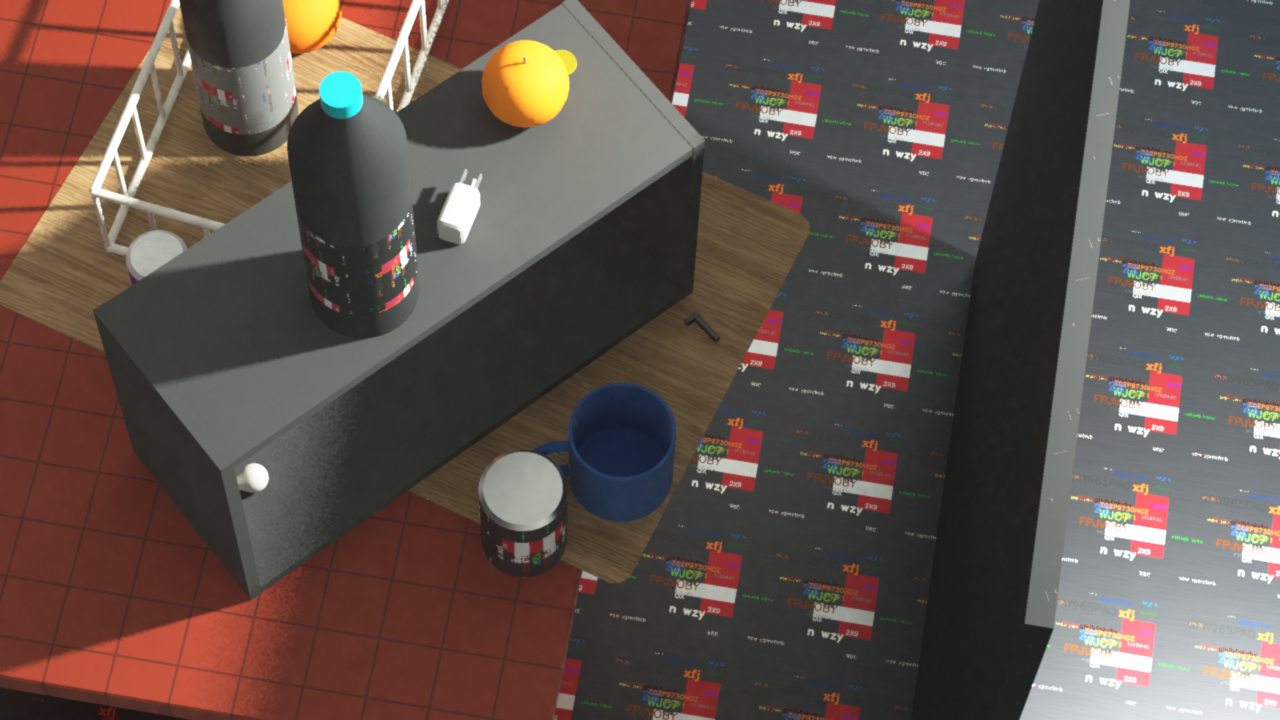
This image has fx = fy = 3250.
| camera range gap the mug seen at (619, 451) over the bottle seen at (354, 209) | 1.5 ft |
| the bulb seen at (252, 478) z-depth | 9.1 ft |
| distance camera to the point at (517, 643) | 9.0 ft |
